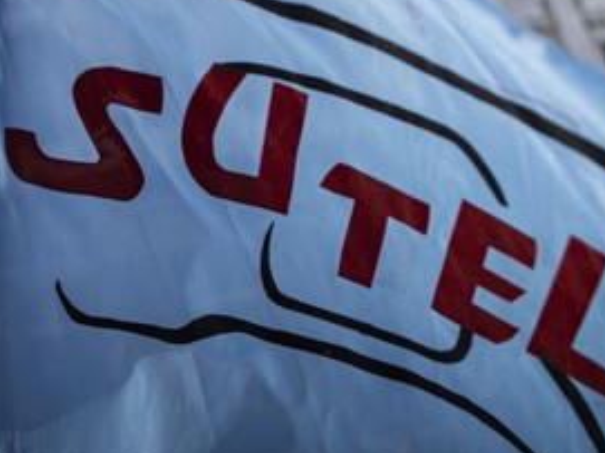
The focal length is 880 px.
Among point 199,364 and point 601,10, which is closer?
point 199,364

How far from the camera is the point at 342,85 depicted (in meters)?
2.52

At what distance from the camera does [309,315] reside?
2.28 metres

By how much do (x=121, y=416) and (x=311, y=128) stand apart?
0.93 m

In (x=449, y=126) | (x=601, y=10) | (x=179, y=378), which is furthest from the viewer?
(x=601, y=10)

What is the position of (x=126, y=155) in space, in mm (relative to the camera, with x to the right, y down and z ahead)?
(-467, -188, 2296)

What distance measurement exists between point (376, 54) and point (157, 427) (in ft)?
4.00

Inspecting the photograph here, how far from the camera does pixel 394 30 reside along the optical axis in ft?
8.53

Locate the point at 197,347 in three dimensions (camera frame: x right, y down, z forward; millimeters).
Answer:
(-260, 291, 2183)

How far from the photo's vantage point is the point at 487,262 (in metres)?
2.44

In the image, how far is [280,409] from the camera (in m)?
2.17

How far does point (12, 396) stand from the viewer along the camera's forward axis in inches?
76.6

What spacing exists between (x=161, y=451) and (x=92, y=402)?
19cm

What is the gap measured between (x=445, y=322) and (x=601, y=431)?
0.44 meters

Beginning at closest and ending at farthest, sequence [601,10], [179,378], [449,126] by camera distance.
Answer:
[179,378] < [449,126] < [601,10]

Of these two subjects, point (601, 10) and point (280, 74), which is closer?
point (280, 74)

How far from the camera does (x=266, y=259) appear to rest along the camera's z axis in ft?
7.58

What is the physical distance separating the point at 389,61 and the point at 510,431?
104 cm

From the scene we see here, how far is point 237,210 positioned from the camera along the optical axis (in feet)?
7.69

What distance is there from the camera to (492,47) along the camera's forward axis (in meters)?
2.64

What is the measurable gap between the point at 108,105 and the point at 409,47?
0.90 metres

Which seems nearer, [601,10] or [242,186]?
[242,186]

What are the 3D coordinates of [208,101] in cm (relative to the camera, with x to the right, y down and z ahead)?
(-26, -35, 241)
